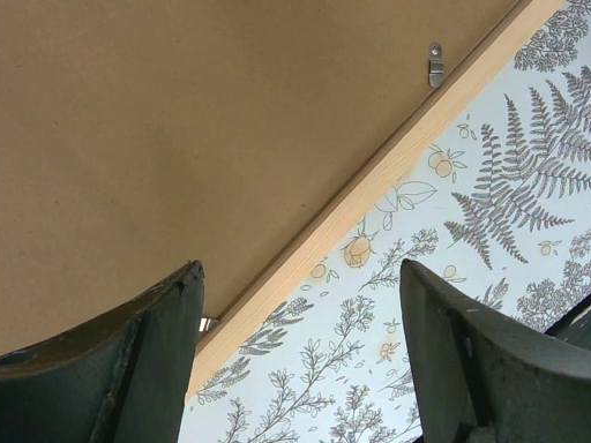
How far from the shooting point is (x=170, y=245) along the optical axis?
0.780 ft

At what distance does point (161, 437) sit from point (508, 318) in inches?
3.24

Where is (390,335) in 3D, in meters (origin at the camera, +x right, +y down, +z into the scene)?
(0.060, 0.072, 0.286)

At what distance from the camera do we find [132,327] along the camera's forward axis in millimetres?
92

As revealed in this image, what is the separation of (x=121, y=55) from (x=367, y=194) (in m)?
0.14

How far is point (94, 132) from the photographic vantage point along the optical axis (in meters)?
0.22

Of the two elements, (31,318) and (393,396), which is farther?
(393,396)

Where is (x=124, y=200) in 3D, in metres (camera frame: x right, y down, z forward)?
(-0.087, -0.011, 0.231)

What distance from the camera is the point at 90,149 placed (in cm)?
22.3

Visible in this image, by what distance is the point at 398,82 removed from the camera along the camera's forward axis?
243mm

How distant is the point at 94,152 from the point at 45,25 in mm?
60

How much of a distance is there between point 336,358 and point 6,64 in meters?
0.23

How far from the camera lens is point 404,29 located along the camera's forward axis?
238 millimetres

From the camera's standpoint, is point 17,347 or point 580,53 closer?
point 17,347

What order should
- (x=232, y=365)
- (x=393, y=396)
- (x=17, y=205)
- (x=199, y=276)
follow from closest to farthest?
1. (x=199, y=276)
2. (x=17, y=205)
3. (x=232, y=365)
4. (x=393, y=396)

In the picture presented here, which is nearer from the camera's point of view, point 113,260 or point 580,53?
point 113,260

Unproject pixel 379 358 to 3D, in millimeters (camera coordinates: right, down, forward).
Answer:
(53, 87, 288)

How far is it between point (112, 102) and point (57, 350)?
0.556 ft

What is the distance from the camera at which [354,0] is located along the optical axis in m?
0.23

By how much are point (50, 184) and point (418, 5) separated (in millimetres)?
209

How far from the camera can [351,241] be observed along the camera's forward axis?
0.27m

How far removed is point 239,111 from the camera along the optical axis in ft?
0.77

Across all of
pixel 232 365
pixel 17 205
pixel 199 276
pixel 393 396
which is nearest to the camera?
pixel 199 276
